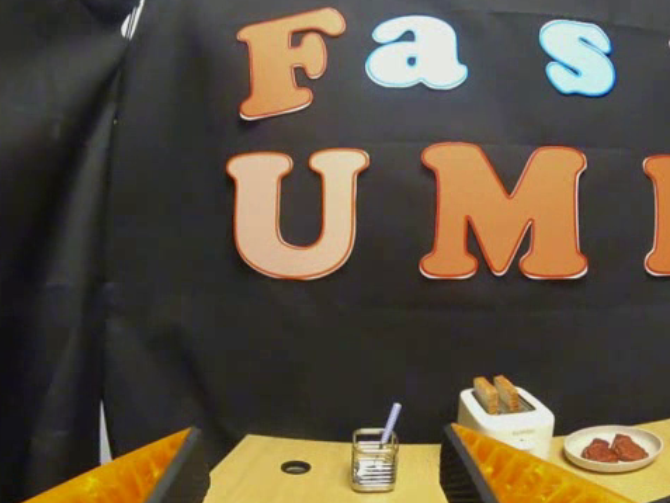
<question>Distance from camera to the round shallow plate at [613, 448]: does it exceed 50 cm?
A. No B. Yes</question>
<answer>B. Yes</answer>
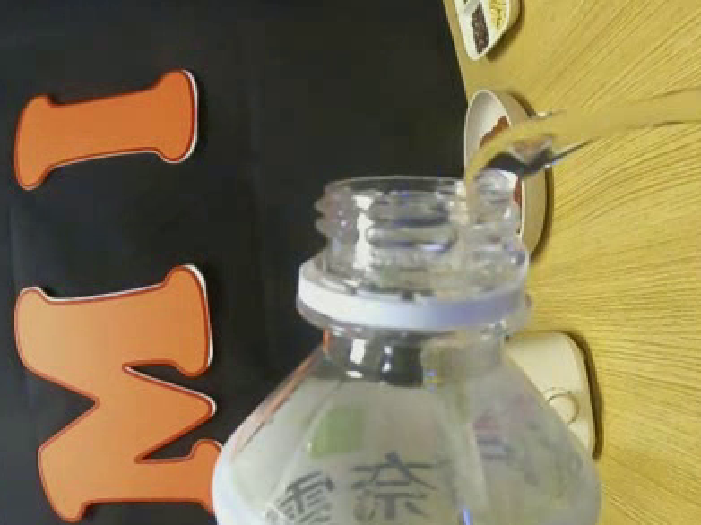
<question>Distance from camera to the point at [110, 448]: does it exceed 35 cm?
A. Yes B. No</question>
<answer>A. Yes</answer>
